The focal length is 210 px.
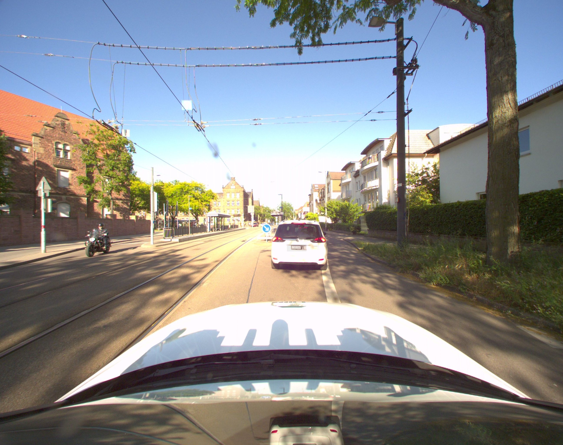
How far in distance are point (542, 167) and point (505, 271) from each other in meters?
10.8

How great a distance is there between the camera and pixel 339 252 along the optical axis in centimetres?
1078

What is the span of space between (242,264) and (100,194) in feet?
114

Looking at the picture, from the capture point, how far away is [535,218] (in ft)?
21.7

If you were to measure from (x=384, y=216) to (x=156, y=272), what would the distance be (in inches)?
586

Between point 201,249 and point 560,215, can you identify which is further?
point 201,249

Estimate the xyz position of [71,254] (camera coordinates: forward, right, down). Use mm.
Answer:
(11511, -11682, 1814)

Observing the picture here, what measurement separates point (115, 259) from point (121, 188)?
28721mm

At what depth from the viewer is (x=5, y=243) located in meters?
14.2

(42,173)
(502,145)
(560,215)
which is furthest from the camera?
(42,173)

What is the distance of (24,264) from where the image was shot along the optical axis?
876cm

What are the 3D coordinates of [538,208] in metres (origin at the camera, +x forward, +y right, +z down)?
(6.55, 7.86, -0.39)

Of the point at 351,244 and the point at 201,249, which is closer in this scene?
the point at 201,249

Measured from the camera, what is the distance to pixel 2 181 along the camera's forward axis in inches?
642

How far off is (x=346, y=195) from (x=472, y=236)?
109 feet

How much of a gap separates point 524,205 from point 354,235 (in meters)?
15.3

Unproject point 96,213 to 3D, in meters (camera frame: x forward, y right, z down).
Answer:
(34.34, -30.78, -1.28)

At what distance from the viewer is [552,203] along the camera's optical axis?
6.31m

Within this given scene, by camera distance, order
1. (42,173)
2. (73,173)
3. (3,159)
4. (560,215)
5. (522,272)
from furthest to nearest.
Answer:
1. (73,173)
2. (42,173)
3. (3,159)
4. (560,215)
5. (522,272)

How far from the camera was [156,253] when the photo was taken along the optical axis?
11293 millimetres

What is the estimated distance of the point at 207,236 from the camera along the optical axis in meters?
24.4

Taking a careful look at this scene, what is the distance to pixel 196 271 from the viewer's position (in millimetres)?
6864
